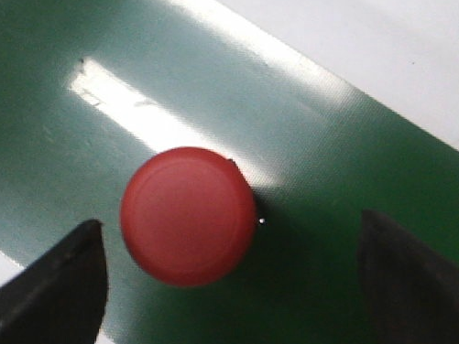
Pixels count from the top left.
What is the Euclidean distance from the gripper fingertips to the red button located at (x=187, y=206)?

About 1.7 cm

